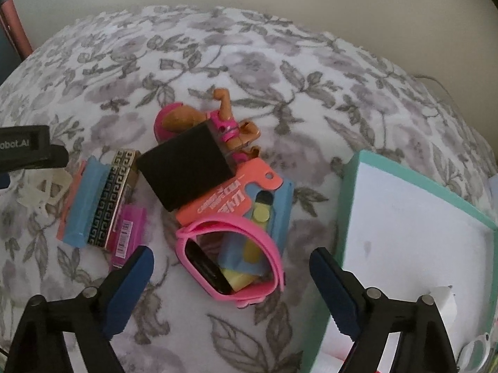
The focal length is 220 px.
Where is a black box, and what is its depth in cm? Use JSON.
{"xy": [187, 168], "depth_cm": 12.3}
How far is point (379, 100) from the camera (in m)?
0.200
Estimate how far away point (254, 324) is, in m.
0.118
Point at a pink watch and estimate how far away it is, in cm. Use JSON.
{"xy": [231, 257], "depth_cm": 12.1}
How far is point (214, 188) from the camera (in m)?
0.134
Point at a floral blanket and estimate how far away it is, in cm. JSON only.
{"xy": [261, 57], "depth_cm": 22.5}
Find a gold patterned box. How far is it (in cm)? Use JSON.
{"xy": [114, 196], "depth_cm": 13.9}
